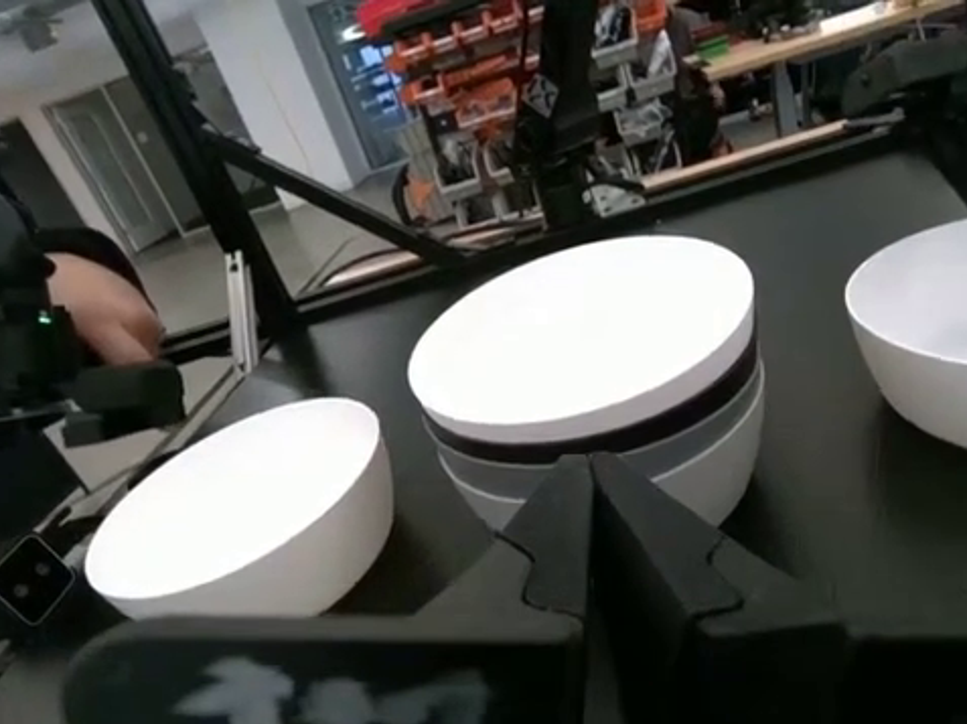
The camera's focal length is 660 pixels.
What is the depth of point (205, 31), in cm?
458.7
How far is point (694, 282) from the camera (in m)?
0.284
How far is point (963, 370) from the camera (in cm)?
25.2
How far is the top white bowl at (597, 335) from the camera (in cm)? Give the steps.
Real size ≈ 14.2 cm
Edge pixels: (414, 390), (753, 293)
Apparent size = √((753 - 414)² + (390 - 293)²) = 353 px
Depth = focal length × real size / apparent size = 660 × 14.2 / 353 = 26.5 cm
